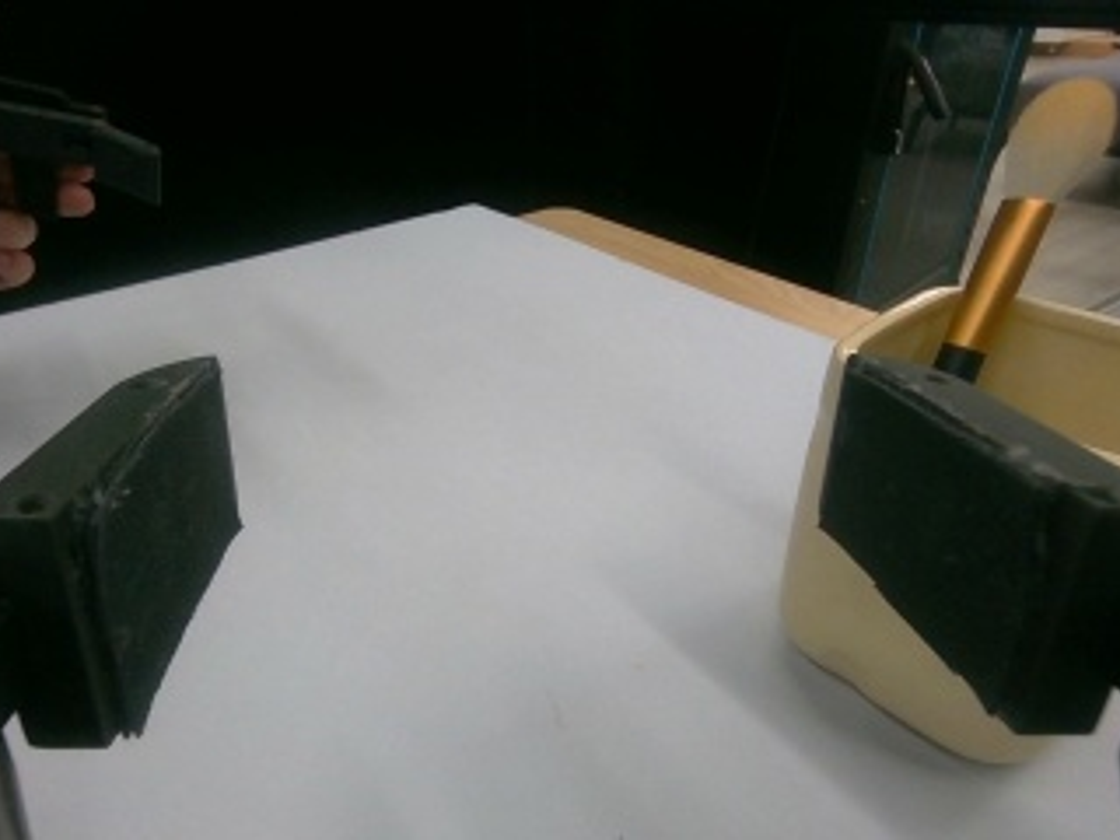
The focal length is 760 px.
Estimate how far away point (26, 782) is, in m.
0.231
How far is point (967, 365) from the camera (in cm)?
22.6
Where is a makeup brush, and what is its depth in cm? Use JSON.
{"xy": [1062, 134], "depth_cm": 21.3}
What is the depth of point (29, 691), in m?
0.070
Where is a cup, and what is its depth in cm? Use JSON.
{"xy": [1107, 376], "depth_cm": 21.8}
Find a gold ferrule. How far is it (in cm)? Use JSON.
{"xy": [1023, 215], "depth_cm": 22.0}
